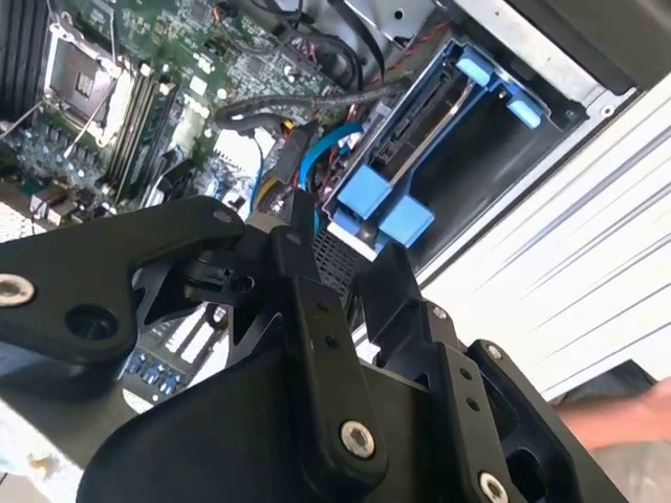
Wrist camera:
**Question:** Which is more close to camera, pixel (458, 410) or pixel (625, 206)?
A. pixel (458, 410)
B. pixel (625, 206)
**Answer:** A.

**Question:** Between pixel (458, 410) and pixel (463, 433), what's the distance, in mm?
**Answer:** 6 millimetres

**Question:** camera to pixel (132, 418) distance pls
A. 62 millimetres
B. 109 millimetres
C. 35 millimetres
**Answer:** A.

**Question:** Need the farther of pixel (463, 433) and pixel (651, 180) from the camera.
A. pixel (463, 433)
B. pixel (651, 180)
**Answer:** B.

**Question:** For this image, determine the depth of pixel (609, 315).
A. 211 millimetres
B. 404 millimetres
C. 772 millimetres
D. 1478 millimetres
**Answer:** B.

